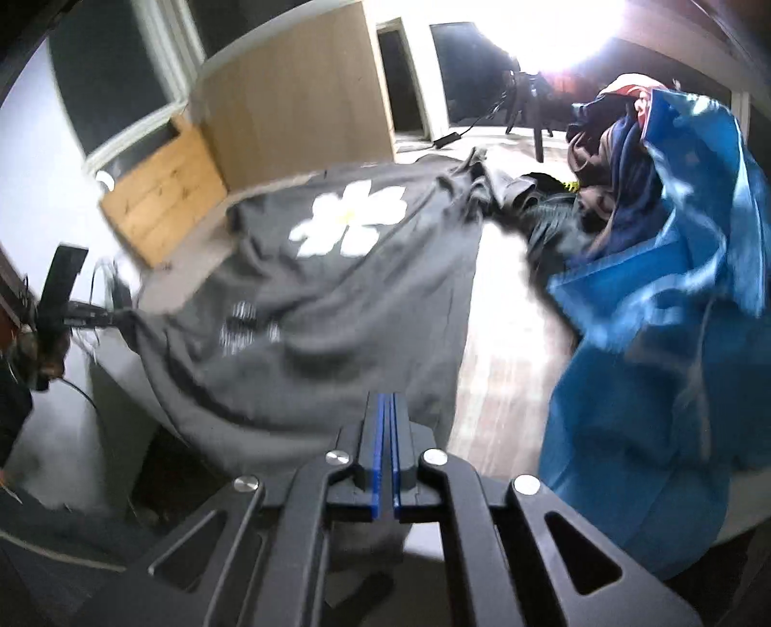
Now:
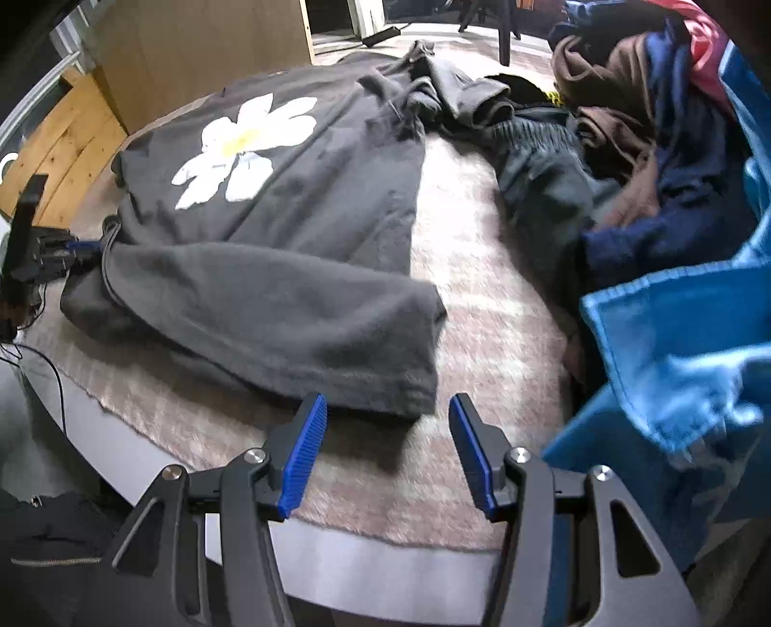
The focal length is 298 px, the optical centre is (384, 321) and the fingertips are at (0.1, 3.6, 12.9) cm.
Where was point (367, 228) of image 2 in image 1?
[445, 276]
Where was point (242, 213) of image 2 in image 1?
[355, 264]
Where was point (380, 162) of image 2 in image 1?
[453, 236]
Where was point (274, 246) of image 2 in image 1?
[385, 286]
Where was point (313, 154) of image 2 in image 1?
[408, 229]
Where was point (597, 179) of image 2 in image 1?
[586, 237]
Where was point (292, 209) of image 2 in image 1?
[394, 263]
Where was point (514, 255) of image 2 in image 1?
[538, 295]
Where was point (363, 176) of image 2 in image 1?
[442, 245]
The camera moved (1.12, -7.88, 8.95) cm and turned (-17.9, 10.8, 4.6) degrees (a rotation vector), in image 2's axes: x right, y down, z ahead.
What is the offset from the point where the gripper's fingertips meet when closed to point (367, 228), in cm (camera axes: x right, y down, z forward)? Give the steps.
Same point in image 1: (445, 276)
Lens distortion: small
Corrected for the turn = (445, 276) rotated by (17.9, -10.8, -4.6) degrees = (383, 171)
Disparity in y = 171 - 228 = -57 px
Pixels from centre = 171 - 321 = -150 px
Depth = (focal length × move down - pixels from centre × move ahead) / disparity = (298 × (-7.88) - (-150) × 8.95) / (-57) = (-2348.24 - (-1342.5)) / (-57) = -1005.74 / (-57) = 17.6 cm
Right of the camera ≈ -1.0 cm
Down from the camera ≈ -5.7 cm
From the fingertips = (right, down, depth) - fingertips = (-1.0, -5.7, 17.6) - (0.1, 3.6, 12.9) = (-1.1, -9.3, 4.7) cm
Would the fingertips close on that exact spot? no
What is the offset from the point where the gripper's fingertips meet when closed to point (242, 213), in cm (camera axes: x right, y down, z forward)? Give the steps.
Same point in image 1: (355, 264)
Lens distortion: too large to triangulate
Depth by eye ≈ 21.1 cm
Right of the camera ≈ -11.6 cm
Down from the camera ≈ -8.8 cm
From the fingertips = (right, down, depth) - fingertips = (-11.6, -8.8, 21.1) - (0.1, 3.6, 12.9) = (-11.7, -12.4, 8.2) cm
Would the fingertips close on that exact spot? no
